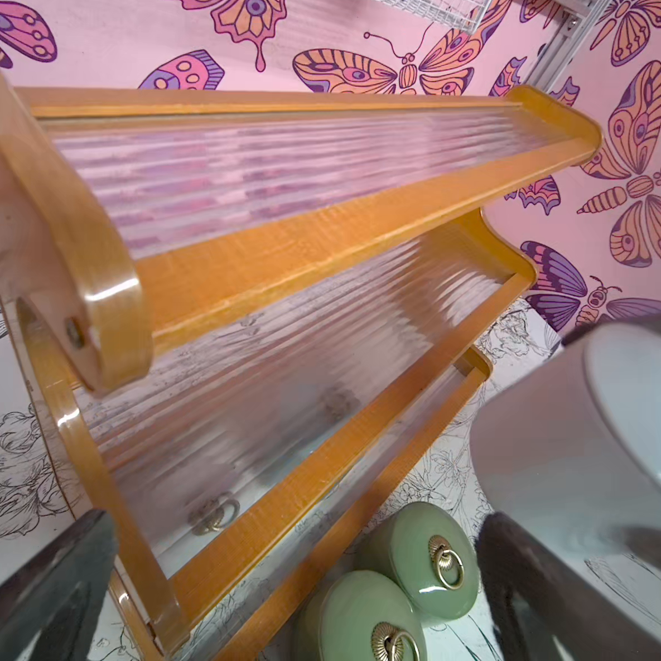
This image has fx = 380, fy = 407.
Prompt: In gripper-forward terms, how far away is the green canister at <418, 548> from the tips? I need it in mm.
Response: 121

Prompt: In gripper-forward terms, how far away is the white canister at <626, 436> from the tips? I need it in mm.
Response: 32

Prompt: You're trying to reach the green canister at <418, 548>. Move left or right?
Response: right

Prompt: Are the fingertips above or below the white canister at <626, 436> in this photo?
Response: below

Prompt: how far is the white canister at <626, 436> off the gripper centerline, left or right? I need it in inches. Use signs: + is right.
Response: 4.3

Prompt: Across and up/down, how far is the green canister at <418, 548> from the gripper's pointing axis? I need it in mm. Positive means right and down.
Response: [92, 189]

